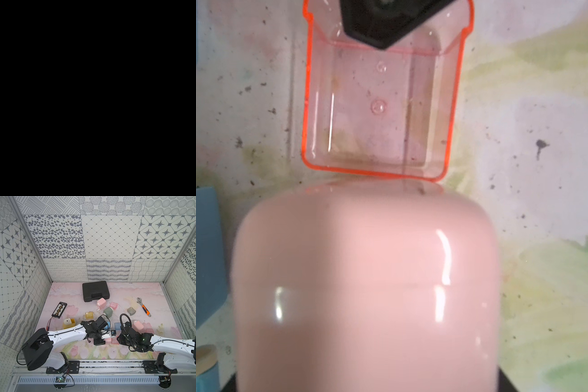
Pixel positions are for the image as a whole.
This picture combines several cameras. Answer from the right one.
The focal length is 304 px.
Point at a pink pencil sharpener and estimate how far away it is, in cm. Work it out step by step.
Location: (363, 292)
Endpoints: (234, 318), (499, 318)
Size in pixels = 499 − 234 = 265 px
True size ≈ 5.0 cm
Depth = focal length × true size ÷ size in pixels = 304 × 5.0 ÷ 265 = 5.7 cm
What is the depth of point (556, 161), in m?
0.130
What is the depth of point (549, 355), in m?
0.134
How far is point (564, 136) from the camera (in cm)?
13.0
